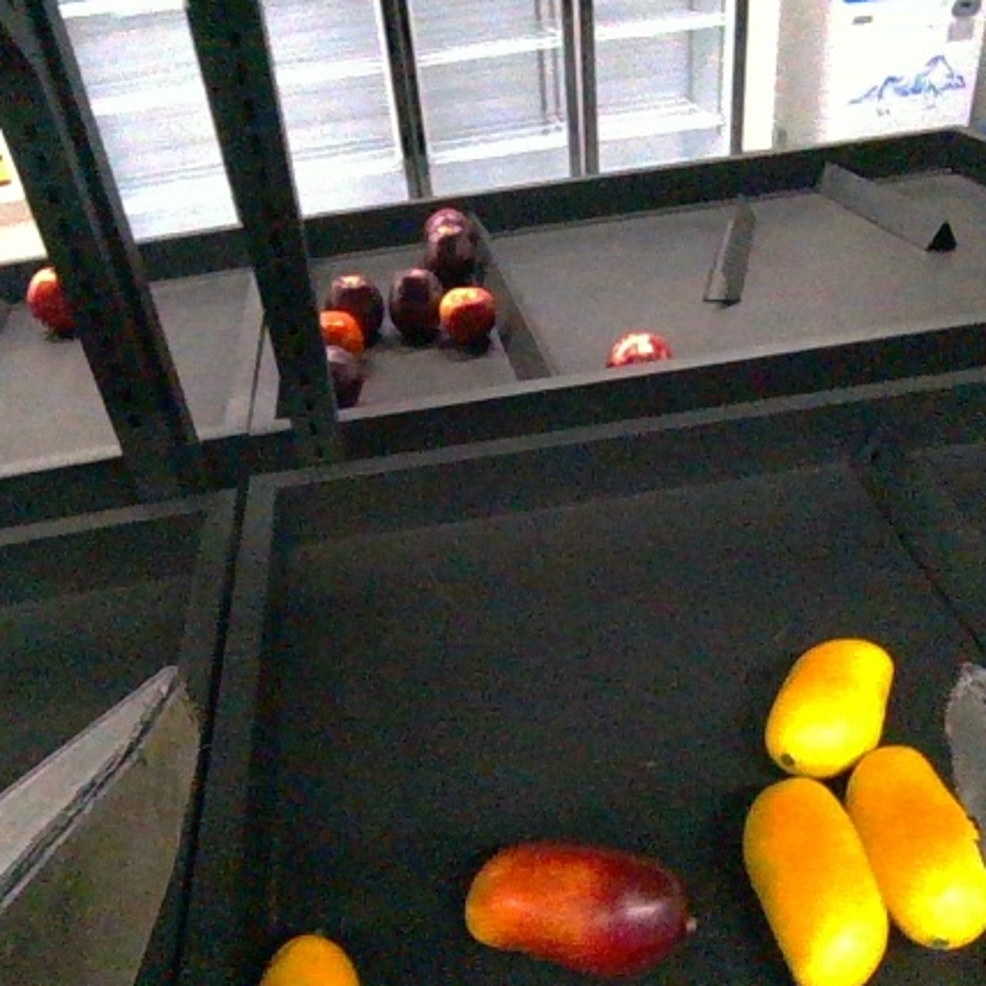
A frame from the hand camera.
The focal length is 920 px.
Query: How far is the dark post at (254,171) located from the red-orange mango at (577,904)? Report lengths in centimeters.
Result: I get 58.0 cm.
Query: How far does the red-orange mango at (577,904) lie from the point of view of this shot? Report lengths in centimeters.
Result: Close to 49.3 cm.
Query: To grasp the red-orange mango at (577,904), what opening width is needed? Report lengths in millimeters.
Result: It measures about 65 mm.
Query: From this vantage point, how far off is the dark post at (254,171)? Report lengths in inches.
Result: I'd estimate 28.8 in.
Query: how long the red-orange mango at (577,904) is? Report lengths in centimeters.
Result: around 12.1 cm
